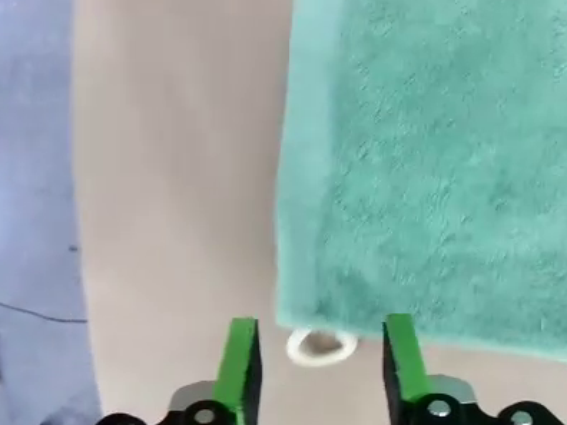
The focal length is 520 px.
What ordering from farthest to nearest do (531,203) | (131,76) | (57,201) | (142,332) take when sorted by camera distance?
(57,201), (142,332), (131,76), (531,203)

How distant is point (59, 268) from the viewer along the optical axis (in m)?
1.456

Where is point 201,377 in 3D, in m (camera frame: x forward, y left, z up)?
(0.247, 0.041, -0.081)

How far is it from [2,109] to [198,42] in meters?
1.389

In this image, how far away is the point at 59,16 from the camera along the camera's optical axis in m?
1.174

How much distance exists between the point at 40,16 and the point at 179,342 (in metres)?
1.248

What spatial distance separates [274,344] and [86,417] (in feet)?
5.759

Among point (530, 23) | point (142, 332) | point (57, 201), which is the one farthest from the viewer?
point (57, 201)

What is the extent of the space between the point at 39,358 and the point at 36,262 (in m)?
0.404

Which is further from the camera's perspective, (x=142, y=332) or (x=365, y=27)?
(x=142, y=332)

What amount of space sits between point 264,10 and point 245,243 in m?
0.093

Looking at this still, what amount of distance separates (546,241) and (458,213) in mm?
36

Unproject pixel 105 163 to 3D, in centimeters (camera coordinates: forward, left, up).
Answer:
(21.9, 7.9, 2.1)

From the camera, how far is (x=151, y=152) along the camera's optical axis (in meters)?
0.211

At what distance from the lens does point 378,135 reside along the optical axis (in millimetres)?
184

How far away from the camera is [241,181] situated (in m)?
0.205

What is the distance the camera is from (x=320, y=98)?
0.184 m

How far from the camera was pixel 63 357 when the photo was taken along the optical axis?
5.239 ft

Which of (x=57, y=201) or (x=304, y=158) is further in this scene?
(x=57, y=201)

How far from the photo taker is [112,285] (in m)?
0.242

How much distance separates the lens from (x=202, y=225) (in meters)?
0.216

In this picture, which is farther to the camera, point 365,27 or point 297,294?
point 297,294

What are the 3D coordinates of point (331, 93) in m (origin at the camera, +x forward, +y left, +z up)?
(0.183, -0.017, 0.043)
